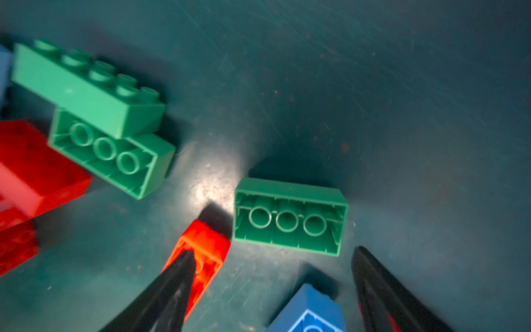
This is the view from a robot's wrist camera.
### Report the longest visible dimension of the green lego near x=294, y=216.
6.3 cm.

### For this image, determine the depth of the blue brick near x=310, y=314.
12.2 cm.

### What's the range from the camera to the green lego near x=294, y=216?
11.0 cm.

